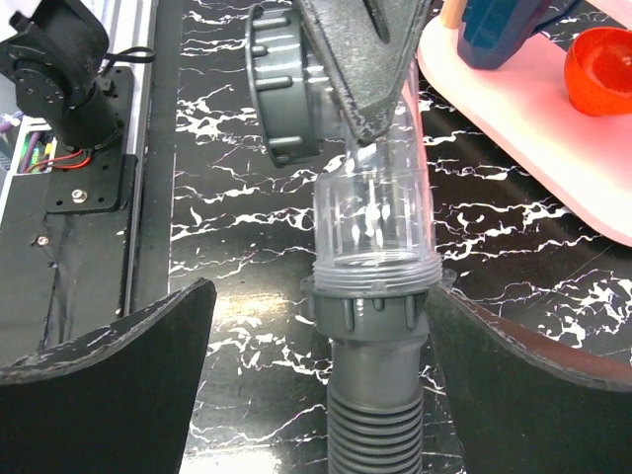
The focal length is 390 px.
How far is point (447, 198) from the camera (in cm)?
42.5
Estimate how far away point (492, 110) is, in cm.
44.8
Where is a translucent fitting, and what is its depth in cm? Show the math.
Position in the image: (373, 202)
Opposite edges: (315, 188), (427, 175)
Span in pixels = √((427 − 315)² + (188 − 175)²) = 113 px
Real span ≈ 4.8 cm
Distance = focal length × real span / span in pixels = 390 × 4.8 / 113 = 16.6 cm
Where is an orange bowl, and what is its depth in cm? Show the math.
Position in the image: (597, 66)
Opposite edges: (597, 28), (597, 116)
Span in pixels = 116 − 28 = 88 px
Real span ≈ 9.5 cm
Distance = focal length × real span / span in pixels = 390 × 9.5 / 88 = 42.1 cm
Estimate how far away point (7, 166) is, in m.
0.409
